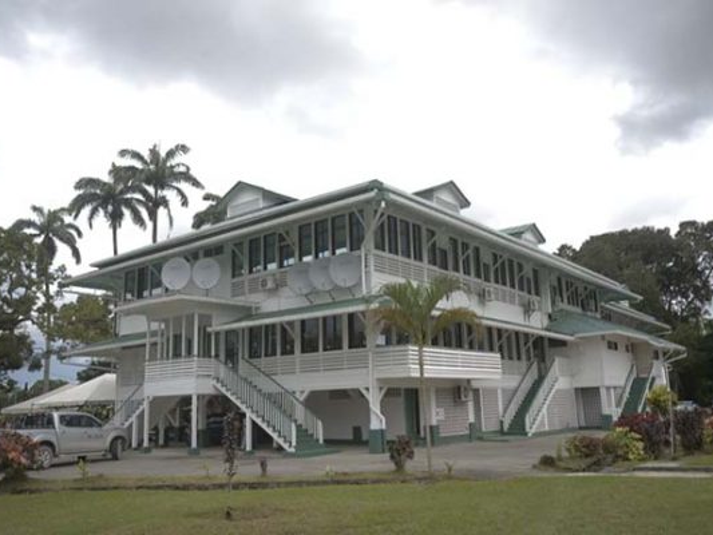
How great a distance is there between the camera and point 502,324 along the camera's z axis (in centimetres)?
2433

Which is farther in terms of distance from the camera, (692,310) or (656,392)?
(692,310)

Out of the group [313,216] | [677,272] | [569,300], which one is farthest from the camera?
[677,272]

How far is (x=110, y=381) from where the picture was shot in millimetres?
33980

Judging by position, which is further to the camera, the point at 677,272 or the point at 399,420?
the point at 677,272

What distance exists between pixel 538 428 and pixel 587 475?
14.8m

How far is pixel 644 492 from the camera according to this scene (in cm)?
1020

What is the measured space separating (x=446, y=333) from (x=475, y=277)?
10.5ft

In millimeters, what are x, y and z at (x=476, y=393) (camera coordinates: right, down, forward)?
(4673, 4906, 26216)

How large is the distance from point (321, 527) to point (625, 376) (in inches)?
1058

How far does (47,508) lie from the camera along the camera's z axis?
11369 millimetres

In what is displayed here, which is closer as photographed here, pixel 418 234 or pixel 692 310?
pixel 418 234

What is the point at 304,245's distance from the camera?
2351cm

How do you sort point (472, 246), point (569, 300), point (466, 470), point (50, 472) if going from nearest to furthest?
1. point (466, 470)
2. point (50, 472)
3. point (472, 246)
4. point (569, 300)

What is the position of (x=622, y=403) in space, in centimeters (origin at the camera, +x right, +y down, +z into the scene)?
(1211, 618, 3065)

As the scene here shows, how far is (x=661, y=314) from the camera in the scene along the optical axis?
54.0 meters

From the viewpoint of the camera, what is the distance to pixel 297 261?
76.6 feet

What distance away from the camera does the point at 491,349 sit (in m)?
28.1

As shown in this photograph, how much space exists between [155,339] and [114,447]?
20.4 ft

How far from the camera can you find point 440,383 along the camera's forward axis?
944 inches

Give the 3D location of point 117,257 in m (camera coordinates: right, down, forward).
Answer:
(-10.24, -0.43, 29.05)

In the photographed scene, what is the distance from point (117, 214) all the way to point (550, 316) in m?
27.3

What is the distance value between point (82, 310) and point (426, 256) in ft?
73.9
